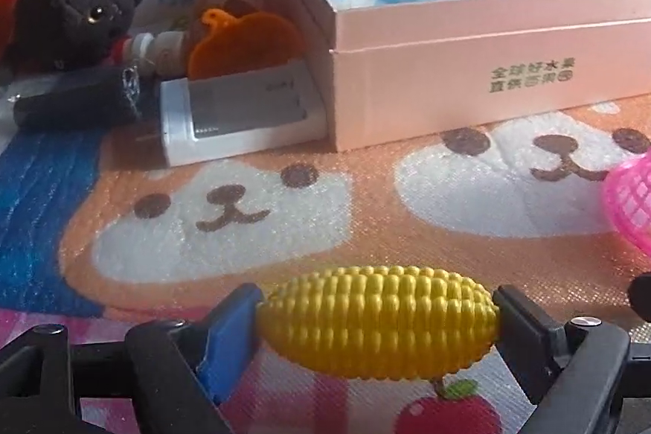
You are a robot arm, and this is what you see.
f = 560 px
Q: If the image is given a quarter turn clockwise, would the black plush toy at (71,9) end up below or above the yellow toy corn cob at (378,321)?
A: above
Q: Which arrow key, right or left, moves a cursor on this image from the yellow toy corn cob at (378,321) toward the black plush toy at (71,9)?
A: left
Q: If a depth cutoff kept only the closer of the dark cylinder at (75,102) and the yellow toy corn cob at (378,321), would the dark cylinder at (75,102) be cut out?
A: yes
Q: For someone facing the lens head-on, which arm, right or left, would have to reach across their body to touch the open pink box at (493,57)?
A: right
Q: If the camera may only move in a straight line, which of the yellow toy corn cob at (378,321) or the dark cylinder at (75,102) is the shorter trip to bump?
A: the yellow toy corn cob
Q: To centre the dark cylinder at (75,102) in a zoomed-in view, which direction should the image itself be dragged, right or left?
A: right
